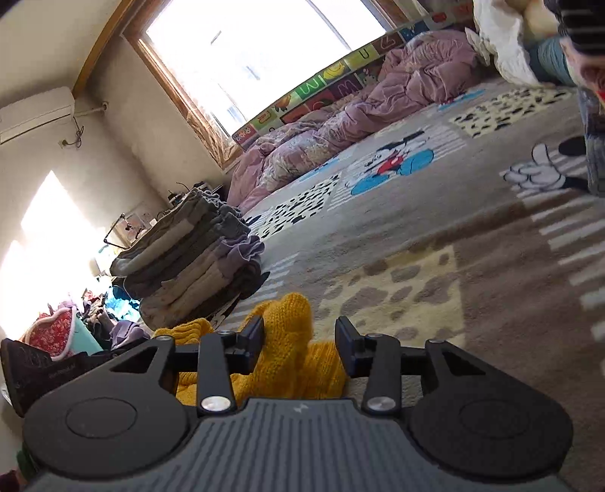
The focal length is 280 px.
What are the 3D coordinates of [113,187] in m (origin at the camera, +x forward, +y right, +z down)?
(1.758, -1.401, -0.514)

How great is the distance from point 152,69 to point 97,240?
1.43 meters

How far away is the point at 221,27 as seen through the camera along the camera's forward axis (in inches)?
58.46

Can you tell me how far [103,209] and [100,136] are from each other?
673mm

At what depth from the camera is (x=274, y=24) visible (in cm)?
139.3

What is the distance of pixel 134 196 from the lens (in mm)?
1906

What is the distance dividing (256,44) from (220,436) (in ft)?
6.79

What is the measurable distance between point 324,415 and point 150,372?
49 mm

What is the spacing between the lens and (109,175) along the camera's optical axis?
1745 millimetres

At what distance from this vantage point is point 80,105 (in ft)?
5.18

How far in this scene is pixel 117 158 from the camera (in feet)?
6.01

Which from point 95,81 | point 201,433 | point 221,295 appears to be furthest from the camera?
point 95,81

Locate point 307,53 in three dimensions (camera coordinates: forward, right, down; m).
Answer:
(1.440, 0.056, -1.265)

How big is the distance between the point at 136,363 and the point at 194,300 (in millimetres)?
415

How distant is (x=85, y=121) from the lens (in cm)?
160.3

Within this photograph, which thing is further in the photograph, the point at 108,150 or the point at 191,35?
the point at 108,150

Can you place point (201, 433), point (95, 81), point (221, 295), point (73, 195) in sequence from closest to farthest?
point (201, 433) → point (221, 295) → point (73, 195) → point (95, 81)

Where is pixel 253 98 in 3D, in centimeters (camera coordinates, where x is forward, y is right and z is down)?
(169.0, -31.0, -106.6)

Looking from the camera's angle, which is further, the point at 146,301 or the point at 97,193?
the point at 97,193

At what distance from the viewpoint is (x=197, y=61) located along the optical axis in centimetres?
165.8

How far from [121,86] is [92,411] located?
2.91 metres

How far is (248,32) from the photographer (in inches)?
57.50

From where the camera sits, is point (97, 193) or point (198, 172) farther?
point (198, 172)
